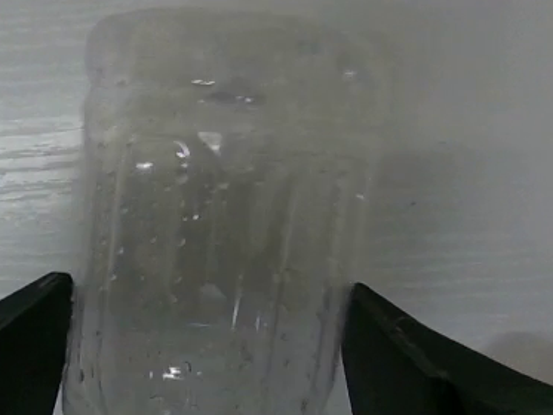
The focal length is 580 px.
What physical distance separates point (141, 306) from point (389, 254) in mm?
73

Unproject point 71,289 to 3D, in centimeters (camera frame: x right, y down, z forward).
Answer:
(-5.5, 2.2, 15.2)

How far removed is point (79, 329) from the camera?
157mm

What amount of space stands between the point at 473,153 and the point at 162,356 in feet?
0.344

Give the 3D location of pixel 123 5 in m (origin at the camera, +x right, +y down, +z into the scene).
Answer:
(-0.041, -0.054, 0.154)

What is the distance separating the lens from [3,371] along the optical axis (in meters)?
0.102

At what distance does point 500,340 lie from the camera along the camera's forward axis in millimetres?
181

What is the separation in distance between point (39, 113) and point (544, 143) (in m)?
0.143

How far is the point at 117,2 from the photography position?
154 mm

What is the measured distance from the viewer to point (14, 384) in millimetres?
107

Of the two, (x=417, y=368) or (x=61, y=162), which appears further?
(x=61, y=162)

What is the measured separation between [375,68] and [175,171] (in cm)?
6.3

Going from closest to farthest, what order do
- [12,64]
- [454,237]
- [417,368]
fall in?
[417,368] → [12,64] → [454,237]

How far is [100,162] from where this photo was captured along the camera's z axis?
0.510 ft

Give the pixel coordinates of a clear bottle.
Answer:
(212, 206)

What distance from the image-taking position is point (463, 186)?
0.173 meters

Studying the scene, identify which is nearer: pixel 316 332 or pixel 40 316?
pixel 40 316

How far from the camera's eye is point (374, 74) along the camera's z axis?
16.5cm
